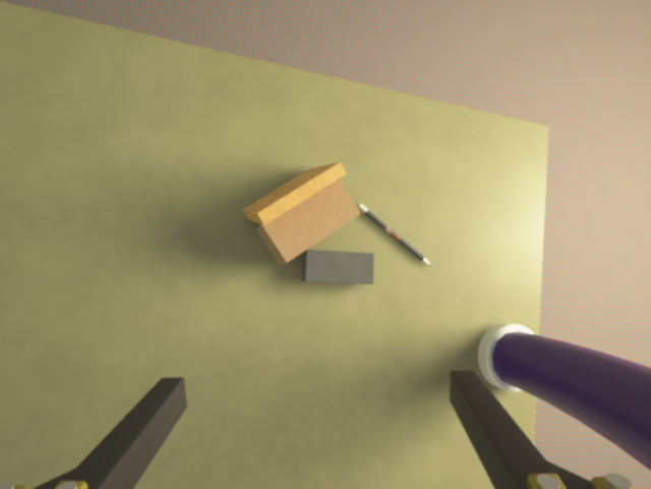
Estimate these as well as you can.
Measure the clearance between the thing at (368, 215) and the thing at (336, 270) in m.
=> around 0.040 metres
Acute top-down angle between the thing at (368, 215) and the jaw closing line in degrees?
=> around 39°
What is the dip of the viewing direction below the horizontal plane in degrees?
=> around 76°
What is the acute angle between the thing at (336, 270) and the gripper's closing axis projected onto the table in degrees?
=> around 4°
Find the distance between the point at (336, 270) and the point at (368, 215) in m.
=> around 0.091 metres
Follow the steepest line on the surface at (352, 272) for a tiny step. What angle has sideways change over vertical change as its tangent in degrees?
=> around 90°
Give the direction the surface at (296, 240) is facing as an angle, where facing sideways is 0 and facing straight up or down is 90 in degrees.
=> around 90°
